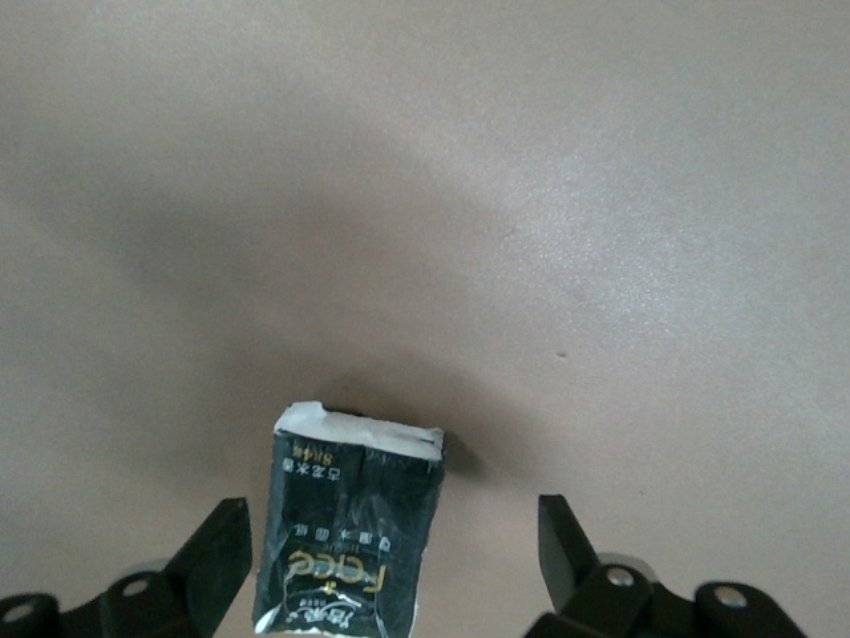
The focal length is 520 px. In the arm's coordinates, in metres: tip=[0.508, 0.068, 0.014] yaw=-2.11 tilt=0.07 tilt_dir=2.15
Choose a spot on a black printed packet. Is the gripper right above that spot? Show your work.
Black printed packet: pixel (355, 479)
Going straight down, the gripper lands at: (394, 508)
Offset right in the picture: about -0.010 m
Offset up in the picture: about 0.014 m
Picture right, in the arm's axes = (cos(yaw), sin(yaw)) = (cos(-2.11), sin(-2.11)) = (-0.513, -0.858)
Picture up, in the arm's axes = (-sin(yaw), cos(yaw)) = (0.858, -0.513)
Move = offset right * picture right + offset up * picture up = -0.010 * (-0.513, -0.858) + 0.014 * (0.858, -0.513) = (0.017, 0.001) m
Goal = tip + move = (0.508, 0.068) + (0.017, 0.001) = (0.525, 0.069) m
Distance to move = sqrt(0.017^2 + 0.001^2) = 0.017 m
Lined up (within 0.02 m)? 0.017 < 0.02, so yes
